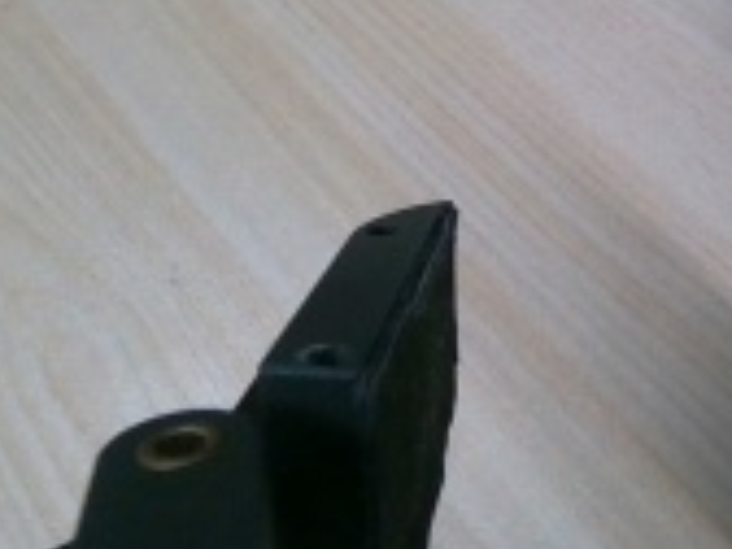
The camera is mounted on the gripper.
From the lens, the table located at (x=612, y=58) is about 156 millimeters away.
The spot at (x=407, y=520) has a depth from the camera of 82 millimeters.
From the lens, the spot at (x=599, y=119) is about 154 millimeters away.
The distance from the camera to the spot at (x=699, y=507) is 131 millimeters.
